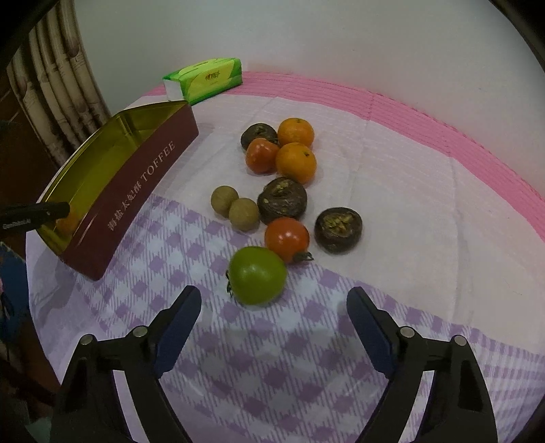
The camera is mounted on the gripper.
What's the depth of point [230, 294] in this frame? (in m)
around 0.140 m
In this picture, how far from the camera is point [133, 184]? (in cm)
around 16.9 cm
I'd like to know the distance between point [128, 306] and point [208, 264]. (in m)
around 0.080 m
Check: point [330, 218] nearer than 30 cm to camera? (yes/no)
yes
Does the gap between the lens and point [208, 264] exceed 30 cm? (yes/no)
no
